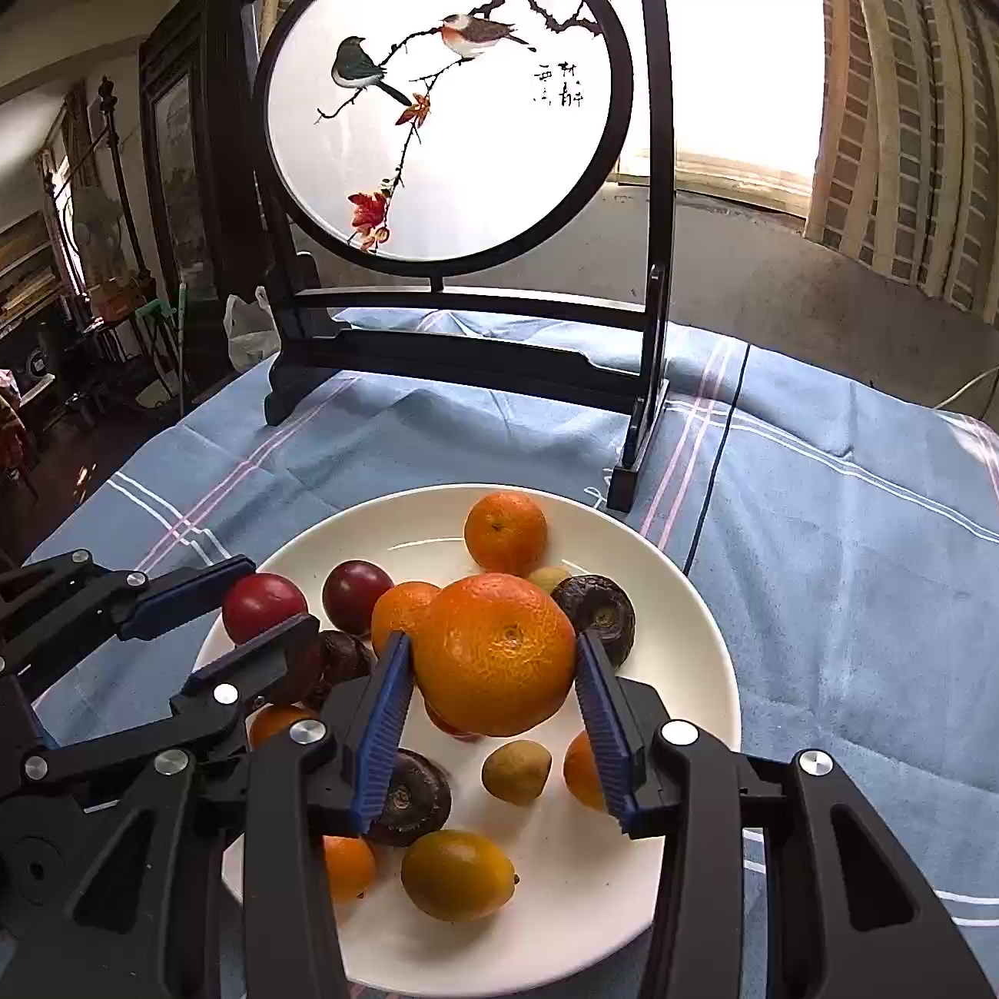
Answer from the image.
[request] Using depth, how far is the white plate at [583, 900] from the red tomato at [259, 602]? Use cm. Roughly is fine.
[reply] 17 cm
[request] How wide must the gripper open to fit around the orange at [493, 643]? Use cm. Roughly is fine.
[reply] 4 cm
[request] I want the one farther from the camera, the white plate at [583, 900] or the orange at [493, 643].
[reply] the white plate
